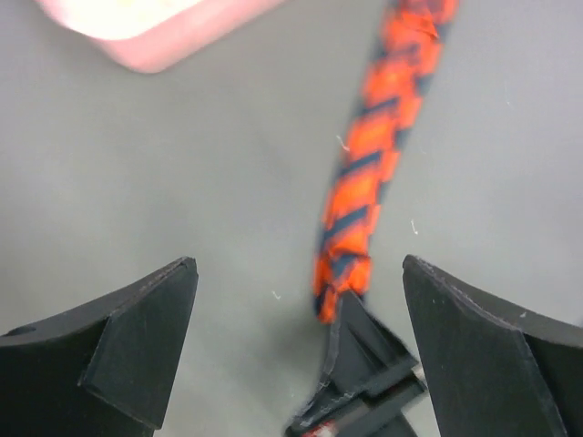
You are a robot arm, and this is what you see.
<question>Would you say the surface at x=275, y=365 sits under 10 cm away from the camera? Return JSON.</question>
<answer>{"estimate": false}</answer>
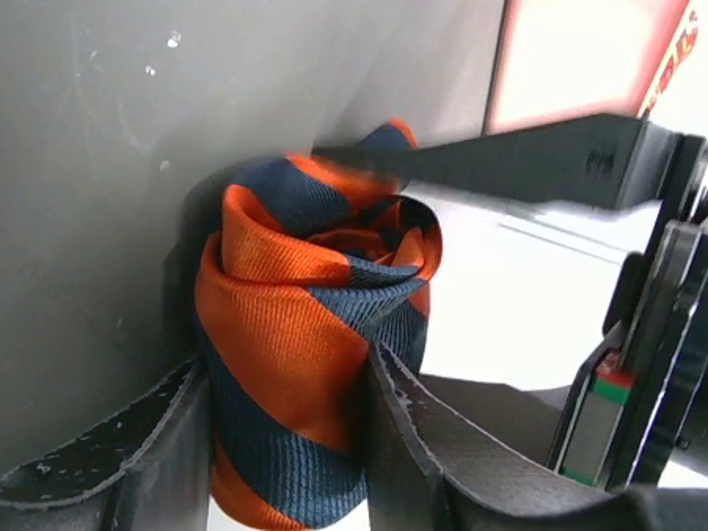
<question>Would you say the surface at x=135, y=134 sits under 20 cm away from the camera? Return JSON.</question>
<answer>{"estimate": true}</answer>
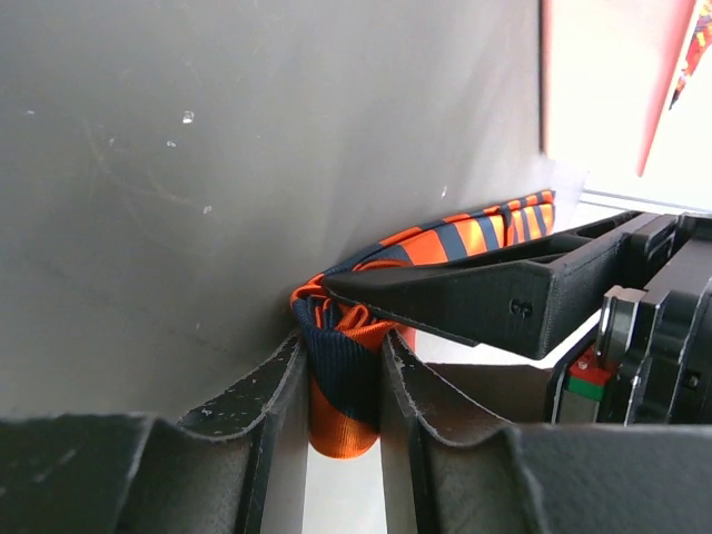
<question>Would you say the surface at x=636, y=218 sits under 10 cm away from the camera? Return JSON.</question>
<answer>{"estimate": false}</answer>
